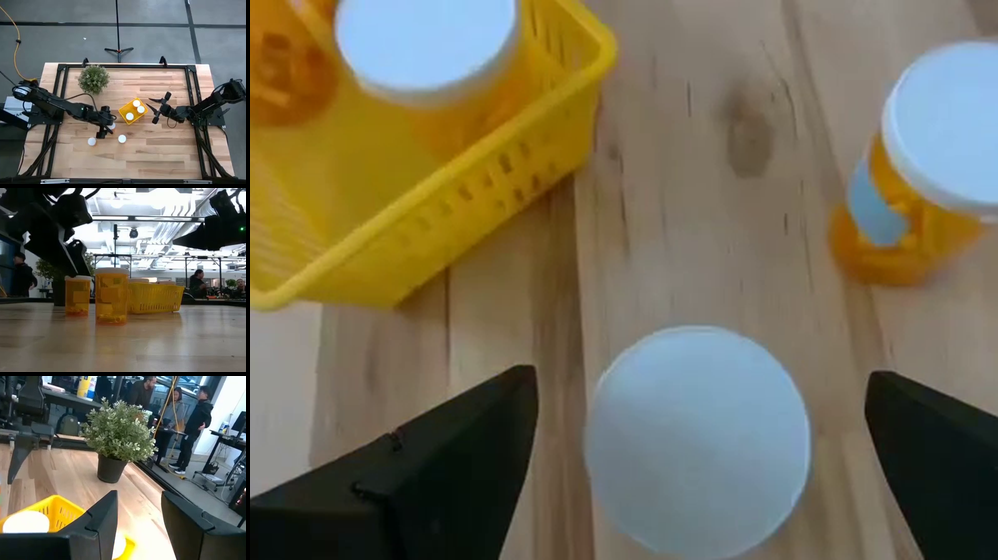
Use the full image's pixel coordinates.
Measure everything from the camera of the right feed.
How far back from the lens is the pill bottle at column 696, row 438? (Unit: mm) 106 mm
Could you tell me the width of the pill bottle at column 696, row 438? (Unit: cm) 4.4 cm
